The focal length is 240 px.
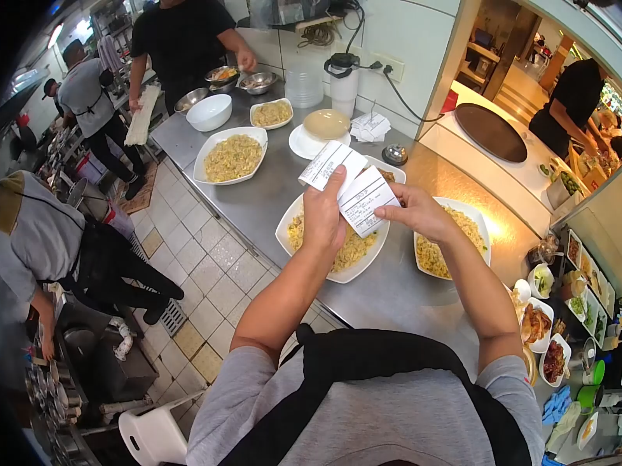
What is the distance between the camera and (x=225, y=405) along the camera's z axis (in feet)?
0.57

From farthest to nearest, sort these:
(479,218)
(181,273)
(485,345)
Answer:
(181,273)
(479,218)
(485,345)

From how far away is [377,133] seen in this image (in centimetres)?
70.1

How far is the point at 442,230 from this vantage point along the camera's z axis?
285 millimetres

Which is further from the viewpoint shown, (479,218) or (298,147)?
(298,147)

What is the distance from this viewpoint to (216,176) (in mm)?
640

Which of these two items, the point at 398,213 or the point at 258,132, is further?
the point at 258,132

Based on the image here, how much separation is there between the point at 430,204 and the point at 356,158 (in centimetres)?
12.2

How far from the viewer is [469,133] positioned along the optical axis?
77.8 cm

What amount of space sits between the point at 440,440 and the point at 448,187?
680 mm

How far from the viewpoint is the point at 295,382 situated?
21.3 cm

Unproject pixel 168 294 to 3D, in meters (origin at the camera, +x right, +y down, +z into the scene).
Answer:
(-1.026, 0.416, 1.445)

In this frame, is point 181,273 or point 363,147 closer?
point 363,147

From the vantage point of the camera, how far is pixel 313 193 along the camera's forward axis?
1.068 ft

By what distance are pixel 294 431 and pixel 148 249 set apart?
1.99 meters

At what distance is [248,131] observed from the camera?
72.5 cm

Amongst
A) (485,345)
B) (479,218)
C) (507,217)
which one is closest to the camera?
(485,345)

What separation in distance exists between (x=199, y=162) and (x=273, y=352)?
601mm

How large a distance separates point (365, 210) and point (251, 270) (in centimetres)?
125.3

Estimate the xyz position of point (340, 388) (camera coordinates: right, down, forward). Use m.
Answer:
(0.025, 0.150, 0.194)

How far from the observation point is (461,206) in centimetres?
55.2

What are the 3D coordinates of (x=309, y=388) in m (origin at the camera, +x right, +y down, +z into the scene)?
(-0.005, 0.153, 0.201)

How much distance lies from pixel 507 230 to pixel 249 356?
31.22 inches
